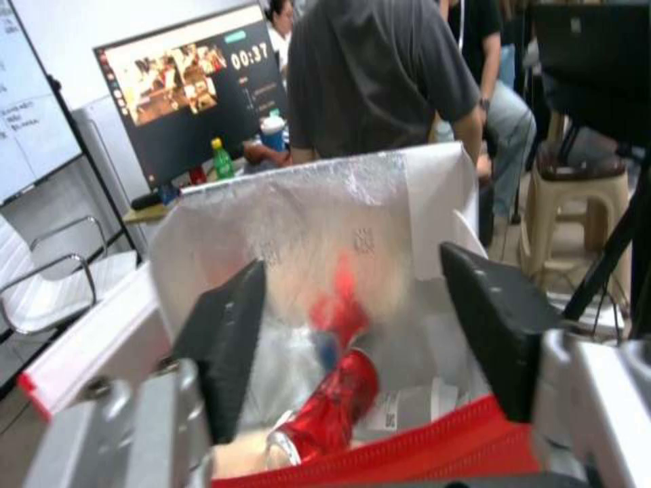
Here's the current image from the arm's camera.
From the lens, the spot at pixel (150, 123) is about 1105 mm away.
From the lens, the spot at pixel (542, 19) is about 1482 mm away.
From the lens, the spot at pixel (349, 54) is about 815 mm away.
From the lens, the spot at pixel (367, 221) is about 314 mm away.
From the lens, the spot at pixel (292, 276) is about 344 mm away.
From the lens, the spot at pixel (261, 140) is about 1355 mm away.
